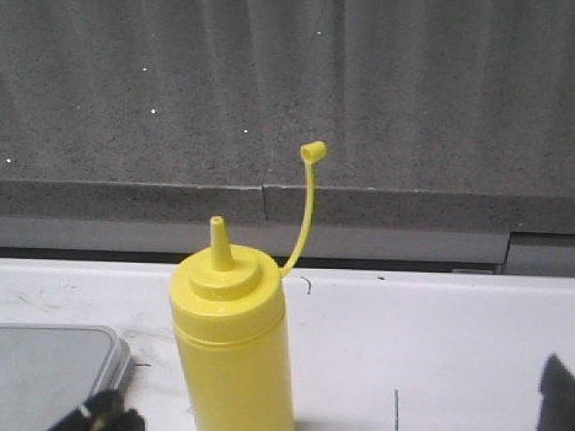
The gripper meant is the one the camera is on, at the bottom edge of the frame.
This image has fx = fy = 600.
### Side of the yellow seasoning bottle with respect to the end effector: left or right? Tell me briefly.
Left, as far as I can tell.

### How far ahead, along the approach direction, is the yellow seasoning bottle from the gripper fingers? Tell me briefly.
Still 18.1 cm.

